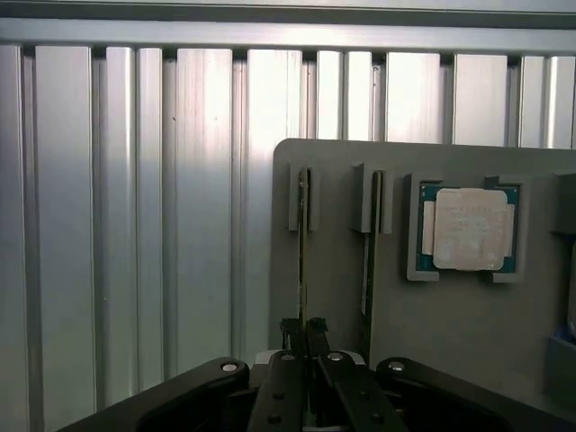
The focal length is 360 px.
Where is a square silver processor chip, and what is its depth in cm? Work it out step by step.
Pixel: (471, 220)
Endpoints: (467, 270), (472, 188)
Apparent span = sqrt((472 - 467)^2 + (270 - 188)^2) = 82 px
Actual span: about 4.4 cm
Distance = focal length * actual span / apparent span = 360 * 4.4 / 82 = 19.3 cm
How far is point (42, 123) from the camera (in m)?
0.200
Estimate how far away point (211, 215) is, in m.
0.205
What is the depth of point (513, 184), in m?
0.189
